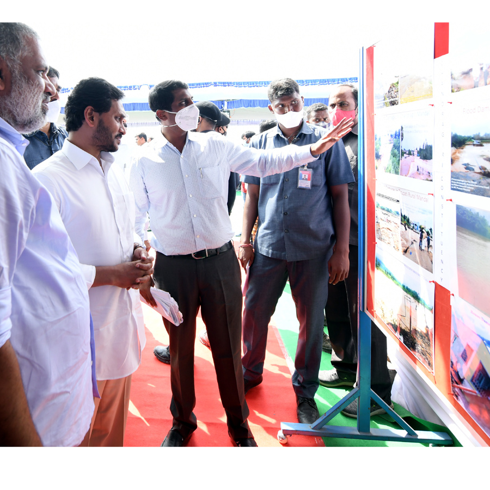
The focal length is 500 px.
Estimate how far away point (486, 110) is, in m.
1.35
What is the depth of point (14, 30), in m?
1.43
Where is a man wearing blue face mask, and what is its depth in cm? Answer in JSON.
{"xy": [200, 245], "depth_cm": 231.2}
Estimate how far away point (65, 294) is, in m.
1.48
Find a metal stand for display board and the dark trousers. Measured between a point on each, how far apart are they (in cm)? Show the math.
Metal stand for display board: at (362, 352), depth ≈ 236.3 cm
Dark trousers: at (220, 332), depth ≈ 240.7 cm
Gap across the image ≈ 67.6 cm
Depth gap = 240.7 - 236.3 = 4.4 cm
Distance = √(gap across the image² + depth gap²) = √(67.6² + 4.4²) = 67.7 cm
